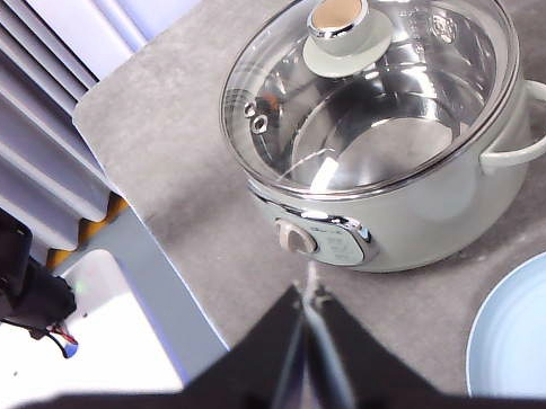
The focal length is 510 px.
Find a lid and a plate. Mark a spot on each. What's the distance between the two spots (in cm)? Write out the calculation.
Lid: at (413, 45), depth ≈ 45.5 cm
Plate: at (538, 325), depth ≈ 37.7 cm
Gap in the image plane ≈ 24.2 cm
Depth gap = 45.5 - 37.7 = 7.8 cm
Total distance = √(gap in the image plane² + depth gap²) = √(24.2² + 7.8²) = 25.4 cm
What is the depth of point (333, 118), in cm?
50.6
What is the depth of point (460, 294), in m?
0.418
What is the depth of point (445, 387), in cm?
38.5
